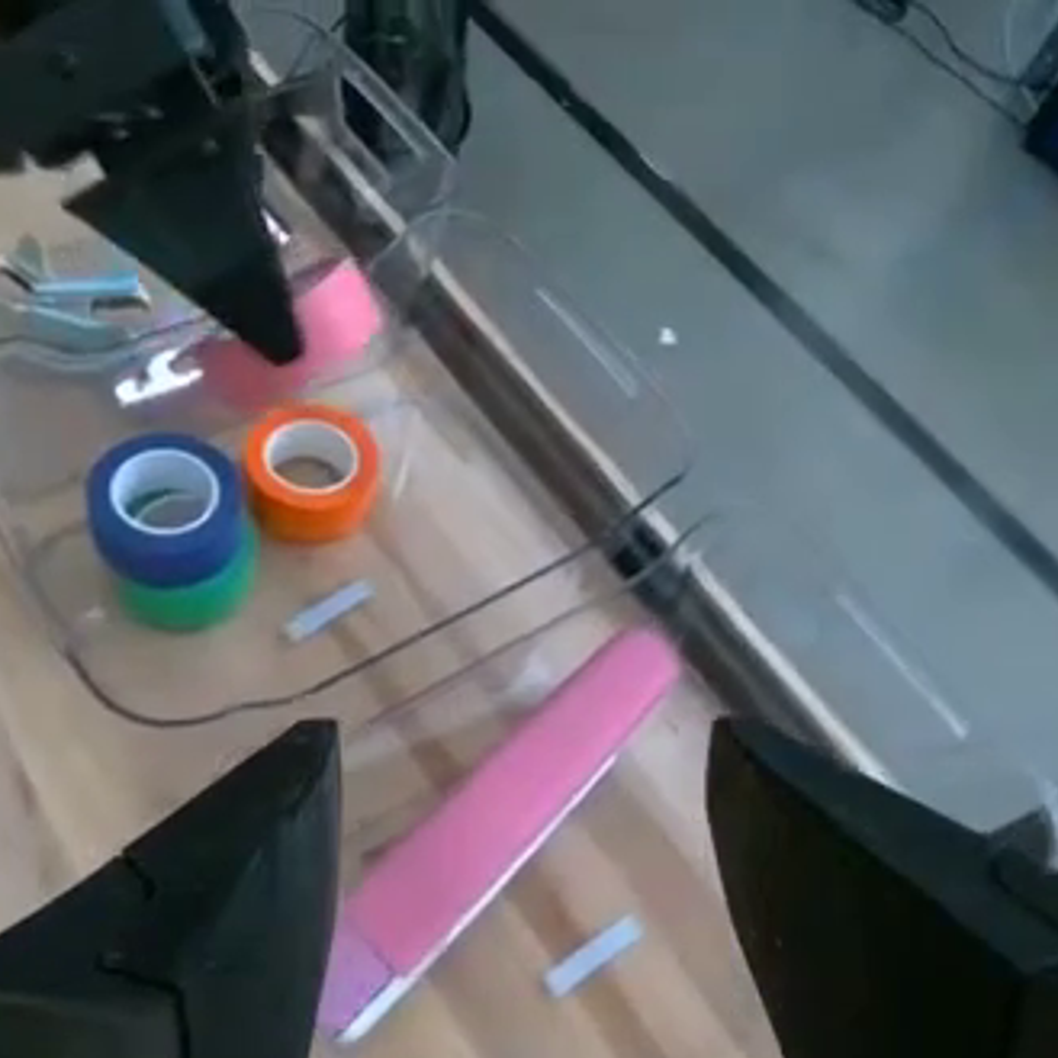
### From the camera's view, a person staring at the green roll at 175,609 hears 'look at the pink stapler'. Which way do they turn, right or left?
right

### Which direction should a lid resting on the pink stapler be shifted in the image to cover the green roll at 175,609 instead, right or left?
left

